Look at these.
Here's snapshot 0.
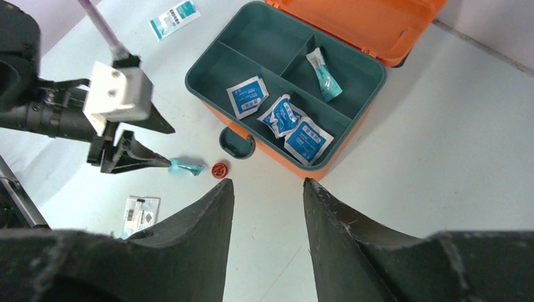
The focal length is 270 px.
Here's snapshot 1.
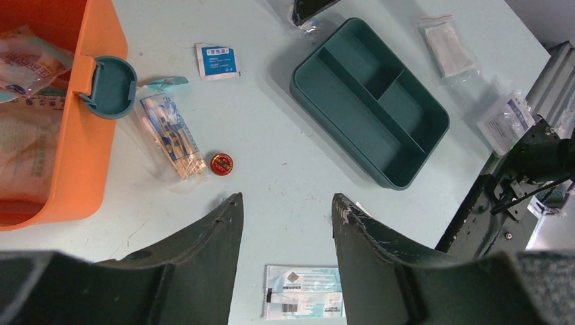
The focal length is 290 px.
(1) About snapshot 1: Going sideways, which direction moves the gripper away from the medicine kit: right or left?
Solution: Right
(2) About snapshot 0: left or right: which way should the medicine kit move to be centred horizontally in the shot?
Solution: Left
